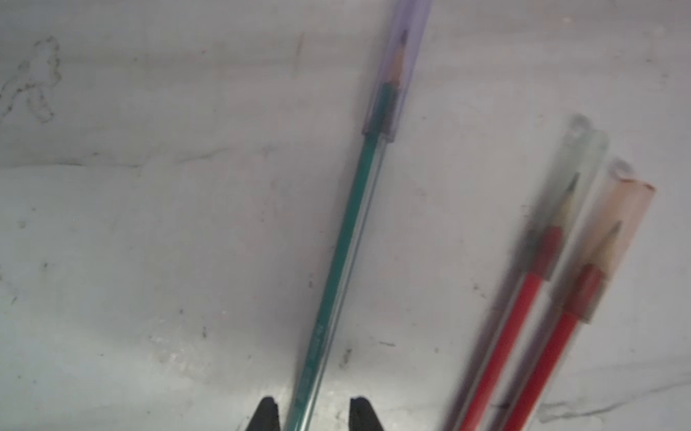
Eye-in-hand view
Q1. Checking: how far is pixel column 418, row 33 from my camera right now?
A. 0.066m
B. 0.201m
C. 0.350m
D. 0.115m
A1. D

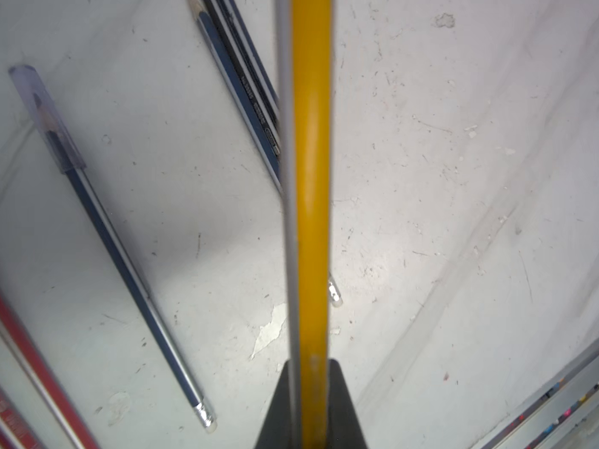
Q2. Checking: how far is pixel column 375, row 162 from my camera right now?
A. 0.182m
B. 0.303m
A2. A

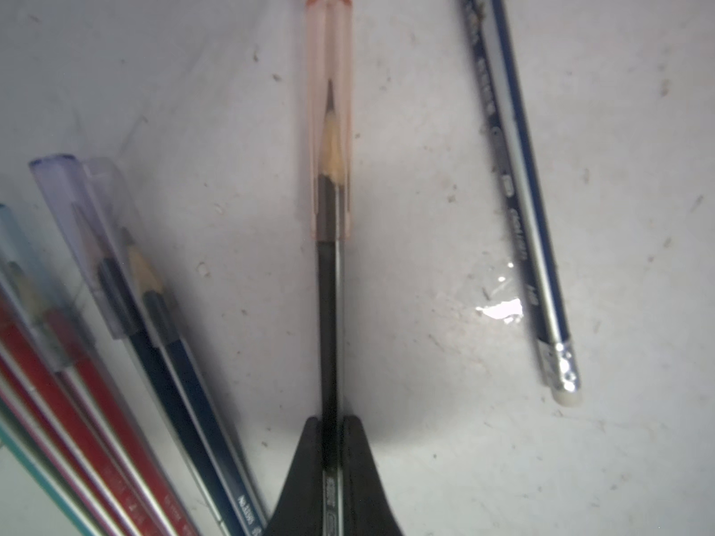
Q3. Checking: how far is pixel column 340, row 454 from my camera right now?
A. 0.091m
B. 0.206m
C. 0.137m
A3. A

